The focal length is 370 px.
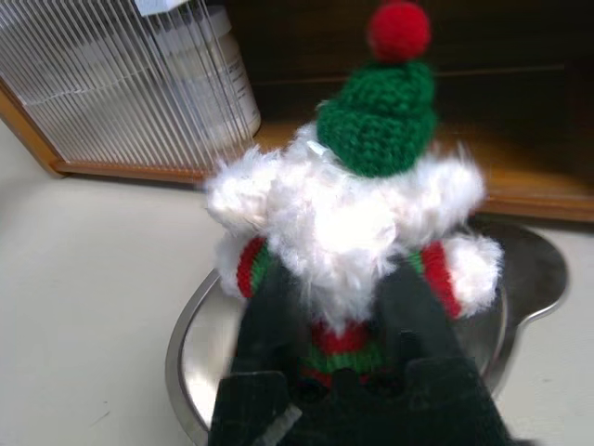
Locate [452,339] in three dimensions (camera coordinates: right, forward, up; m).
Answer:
(0.030, 0.067, -0.022)

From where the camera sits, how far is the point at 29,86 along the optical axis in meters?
0.336

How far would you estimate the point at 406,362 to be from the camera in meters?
0.067

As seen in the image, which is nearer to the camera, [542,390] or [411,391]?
[411,391]

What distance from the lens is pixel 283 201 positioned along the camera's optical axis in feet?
0.314

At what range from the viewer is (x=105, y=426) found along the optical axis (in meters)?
0.178

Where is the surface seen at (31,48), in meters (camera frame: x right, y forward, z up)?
(-0.219, 0.298, 0.147)

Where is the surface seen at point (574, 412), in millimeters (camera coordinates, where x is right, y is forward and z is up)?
(103, 130, -69)

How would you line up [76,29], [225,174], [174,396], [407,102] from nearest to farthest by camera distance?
[407,102] → [225,174] → [174,396] → [76,29]

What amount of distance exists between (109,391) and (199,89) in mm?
209

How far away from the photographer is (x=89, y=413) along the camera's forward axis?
18.6cm

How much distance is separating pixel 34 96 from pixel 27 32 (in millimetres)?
73

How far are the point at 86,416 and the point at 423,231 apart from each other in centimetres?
19.4

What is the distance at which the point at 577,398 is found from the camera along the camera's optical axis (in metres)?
0.133

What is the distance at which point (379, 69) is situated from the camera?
9.4 centimetres

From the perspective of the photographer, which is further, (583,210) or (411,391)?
(583,210)

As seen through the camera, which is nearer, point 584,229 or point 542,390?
point 542,390

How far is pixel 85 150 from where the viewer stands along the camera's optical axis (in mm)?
375

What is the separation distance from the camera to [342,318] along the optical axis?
83 mm

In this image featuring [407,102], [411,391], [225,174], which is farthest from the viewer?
[225,174]

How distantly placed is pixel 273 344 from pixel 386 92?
2.58 inches

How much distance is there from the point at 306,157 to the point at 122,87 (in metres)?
0.252
